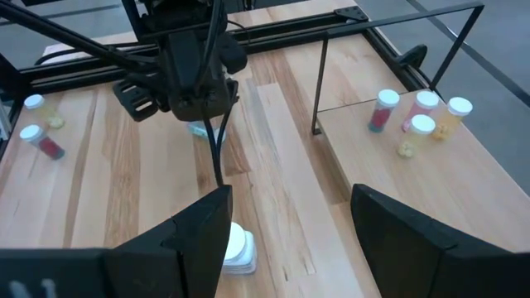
Output the position of the pink bottle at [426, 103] minus the position of the fingertips, along camera axes x right, y down, z forward, in cm. -> [18.5, -7.7, 22.7]
